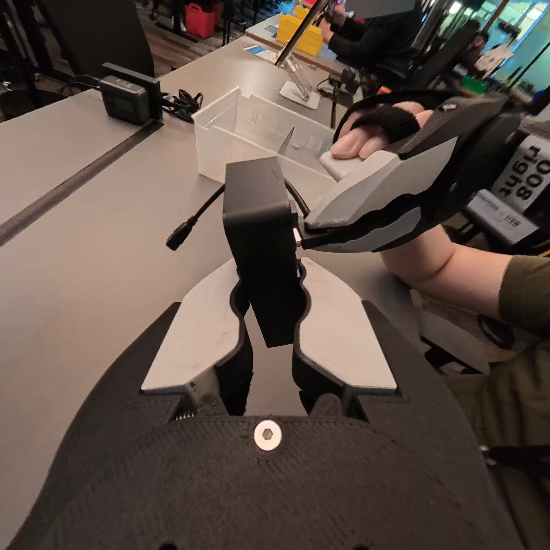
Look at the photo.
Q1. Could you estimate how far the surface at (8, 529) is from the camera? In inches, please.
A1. Close to 6.4 in.

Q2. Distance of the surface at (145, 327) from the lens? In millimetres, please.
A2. 265 mm.

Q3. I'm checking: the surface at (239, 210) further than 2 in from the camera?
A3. Yep.

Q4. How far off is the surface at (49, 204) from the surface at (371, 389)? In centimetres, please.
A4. It comes to 44.6 cm.

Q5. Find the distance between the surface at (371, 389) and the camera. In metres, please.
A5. It's about 0.063 m away.

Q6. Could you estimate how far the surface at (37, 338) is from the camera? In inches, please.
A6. Roughly 9.1 in.

